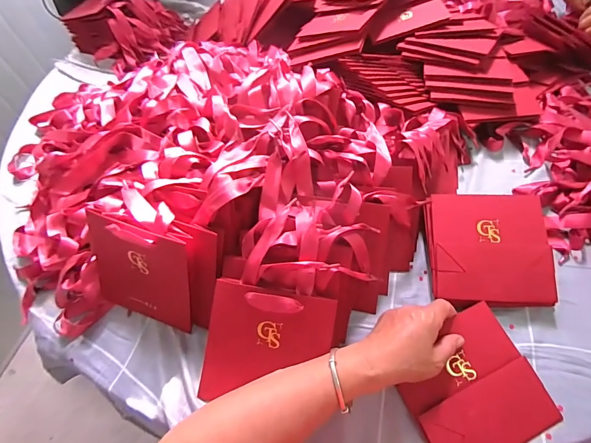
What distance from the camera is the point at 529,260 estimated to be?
0.397m

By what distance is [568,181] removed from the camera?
0.482 m

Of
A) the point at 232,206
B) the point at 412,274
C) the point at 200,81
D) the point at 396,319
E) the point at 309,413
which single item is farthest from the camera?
the point at 200,81

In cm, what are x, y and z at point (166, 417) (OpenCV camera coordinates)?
(-14.1, 21.8, 38.6)

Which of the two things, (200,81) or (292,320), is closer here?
(292,320)

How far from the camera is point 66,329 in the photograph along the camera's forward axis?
455 millimetres

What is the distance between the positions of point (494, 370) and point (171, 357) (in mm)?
375

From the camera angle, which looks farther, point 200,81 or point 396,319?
point 200,81

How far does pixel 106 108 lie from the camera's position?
0.592 m

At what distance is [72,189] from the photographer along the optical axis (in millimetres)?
526

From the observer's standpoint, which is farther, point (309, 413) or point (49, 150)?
point (49, 150)

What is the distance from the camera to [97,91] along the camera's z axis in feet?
2.248

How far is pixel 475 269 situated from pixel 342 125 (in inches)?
11.03

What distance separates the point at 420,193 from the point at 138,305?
0.400m

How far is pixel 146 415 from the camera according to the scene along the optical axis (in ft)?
1.291

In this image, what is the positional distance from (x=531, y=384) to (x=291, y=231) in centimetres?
31.2

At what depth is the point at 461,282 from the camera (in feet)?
1.302

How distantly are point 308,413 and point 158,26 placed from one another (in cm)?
92.8

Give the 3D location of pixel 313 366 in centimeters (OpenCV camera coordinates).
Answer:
(1.9, 14.6, 33.8)

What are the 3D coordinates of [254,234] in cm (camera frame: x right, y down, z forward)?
(-4.6, 1.5, 39.5)

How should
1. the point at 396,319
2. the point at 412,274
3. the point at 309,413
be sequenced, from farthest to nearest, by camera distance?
the point at 412,274
the point at 396,319
the point at 309,413

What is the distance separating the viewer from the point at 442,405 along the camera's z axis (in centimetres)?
34.9

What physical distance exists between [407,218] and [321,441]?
27.2 cm
